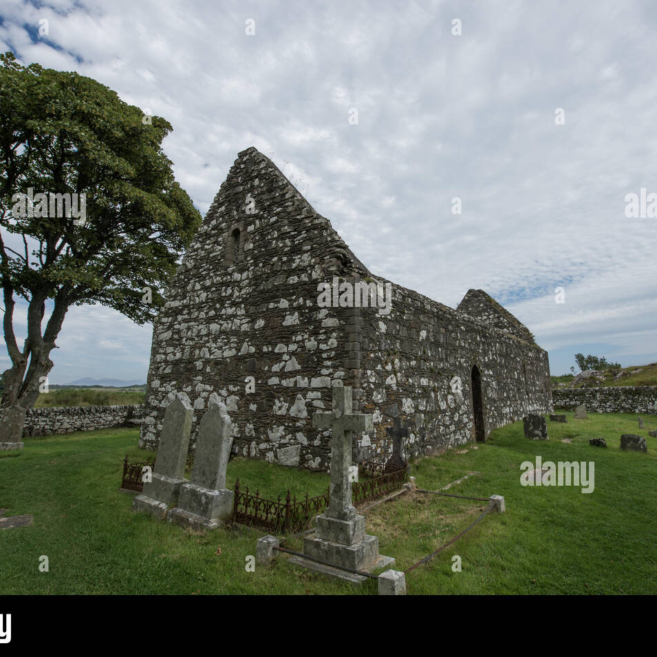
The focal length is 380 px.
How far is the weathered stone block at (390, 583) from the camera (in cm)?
377.5
